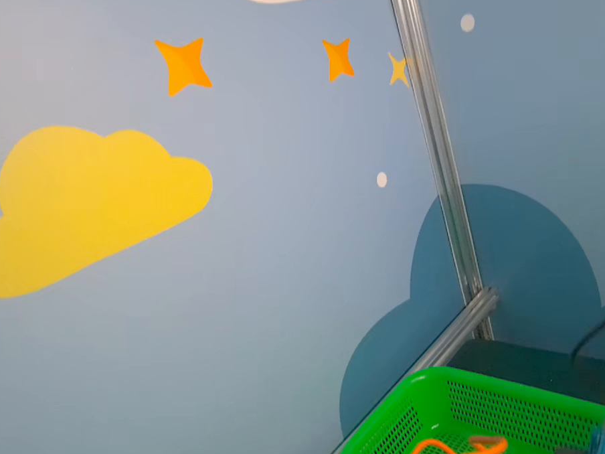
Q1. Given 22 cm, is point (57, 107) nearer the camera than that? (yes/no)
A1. No.

